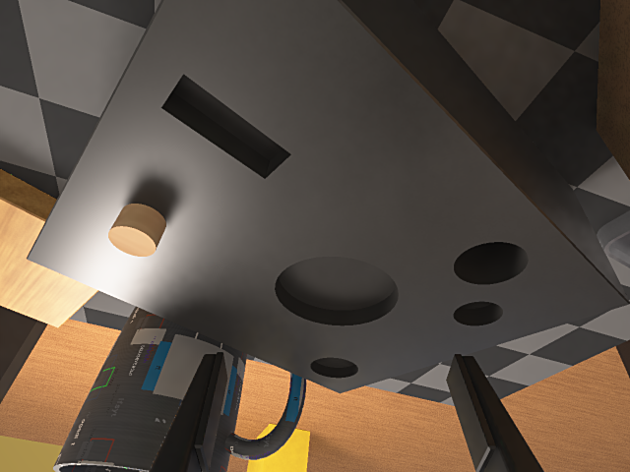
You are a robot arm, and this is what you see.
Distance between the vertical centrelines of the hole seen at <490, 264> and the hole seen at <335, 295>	5.7 cm
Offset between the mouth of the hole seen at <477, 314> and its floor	0.8 cm
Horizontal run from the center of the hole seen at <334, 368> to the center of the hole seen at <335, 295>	6.9 cm
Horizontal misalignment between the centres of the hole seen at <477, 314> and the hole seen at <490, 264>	3.2 cm
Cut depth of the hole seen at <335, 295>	0.8 cm
